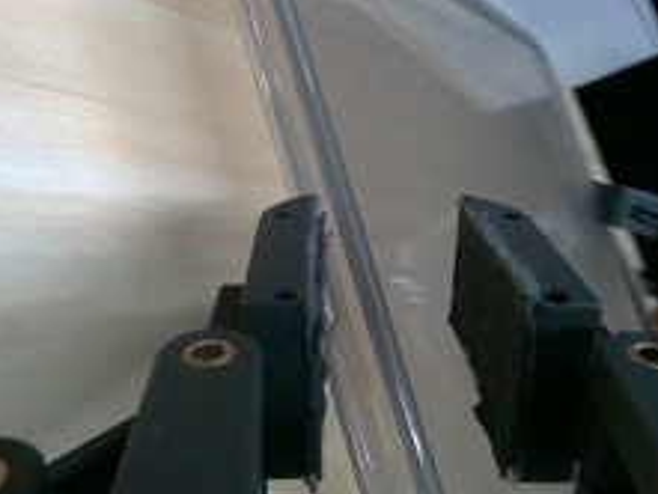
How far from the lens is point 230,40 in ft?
0.49

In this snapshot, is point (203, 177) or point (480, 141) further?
point (480, 141)

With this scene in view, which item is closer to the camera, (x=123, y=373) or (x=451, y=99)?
(x=123, y=373)

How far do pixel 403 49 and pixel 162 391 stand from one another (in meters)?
0.19

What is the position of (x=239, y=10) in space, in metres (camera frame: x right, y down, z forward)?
(-0.019, -0.050, 0.134)

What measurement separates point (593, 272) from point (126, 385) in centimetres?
30.9

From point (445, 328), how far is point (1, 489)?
15.0 cm

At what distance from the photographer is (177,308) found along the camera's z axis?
0.11 m

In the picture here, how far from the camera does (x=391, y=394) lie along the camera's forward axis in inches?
3.89

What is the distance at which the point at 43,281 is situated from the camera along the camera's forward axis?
0.305 ft

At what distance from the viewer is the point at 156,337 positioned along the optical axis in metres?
0.11

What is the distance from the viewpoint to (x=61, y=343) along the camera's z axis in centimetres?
9.3

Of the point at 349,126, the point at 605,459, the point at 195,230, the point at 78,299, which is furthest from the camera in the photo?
the point at 349,126

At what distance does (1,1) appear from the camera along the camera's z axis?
0.331 feet

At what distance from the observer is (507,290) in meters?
0.08

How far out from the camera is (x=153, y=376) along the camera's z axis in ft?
0.21

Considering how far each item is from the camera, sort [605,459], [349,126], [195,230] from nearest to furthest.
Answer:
[605,459] → [195,230] → [349,126]

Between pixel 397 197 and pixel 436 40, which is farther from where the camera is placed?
pixel 436 40

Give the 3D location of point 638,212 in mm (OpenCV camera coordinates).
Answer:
(172, -19, 357)

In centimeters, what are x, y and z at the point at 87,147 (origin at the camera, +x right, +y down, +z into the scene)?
(-4.0, -1.7, 10.7)

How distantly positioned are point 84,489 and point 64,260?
0.04 metres

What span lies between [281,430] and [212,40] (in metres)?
0.09

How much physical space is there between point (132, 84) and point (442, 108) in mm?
147
